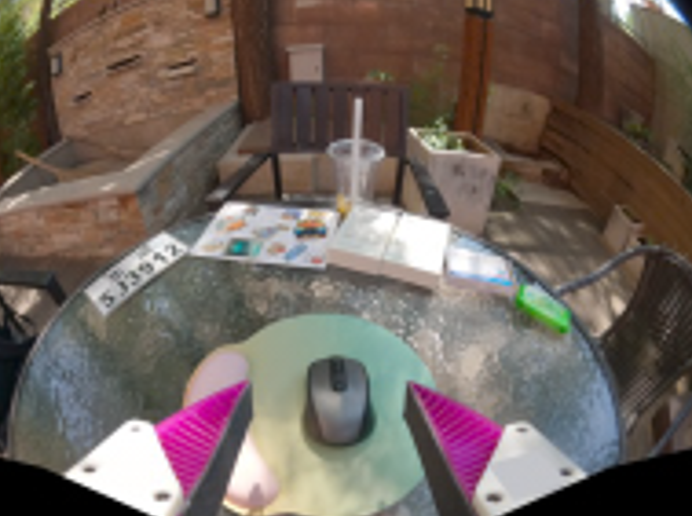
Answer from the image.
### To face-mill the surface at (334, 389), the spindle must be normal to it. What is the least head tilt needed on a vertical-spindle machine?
14 deg.

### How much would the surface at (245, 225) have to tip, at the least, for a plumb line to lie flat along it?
88 deg.

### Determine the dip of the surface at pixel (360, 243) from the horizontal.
3 deg.

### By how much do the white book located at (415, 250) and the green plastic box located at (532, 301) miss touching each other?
109 mm.

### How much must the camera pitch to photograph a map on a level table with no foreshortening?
51 deg.

